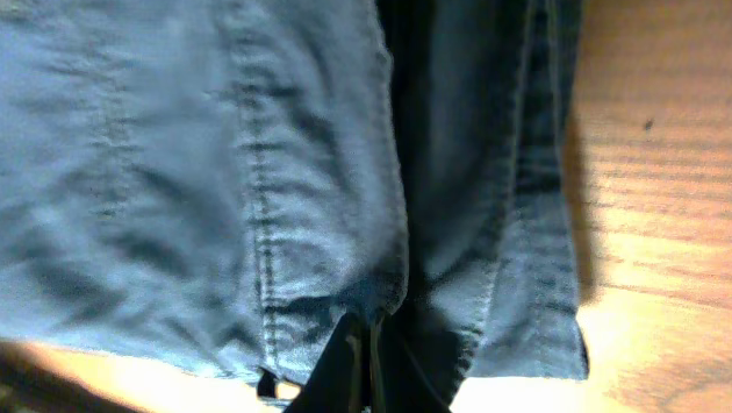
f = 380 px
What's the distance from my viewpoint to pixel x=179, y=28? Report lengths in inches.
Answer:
About 4.6 in.
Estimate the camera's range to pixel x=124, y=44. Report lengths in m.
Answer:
I'd estimate 0.128 m.
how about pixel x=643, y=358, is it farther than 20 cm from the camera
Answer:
no
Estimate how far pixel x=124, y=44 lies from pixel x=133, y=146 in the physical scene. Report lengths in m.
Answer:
That's roughly 0.039 m.
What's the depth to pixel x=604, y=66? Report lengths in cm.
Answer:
Roughly 8.7 cm from the viewpoint.
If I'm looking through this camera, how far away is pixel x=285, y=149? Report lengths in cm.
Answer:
It's about 12.3 cm away.
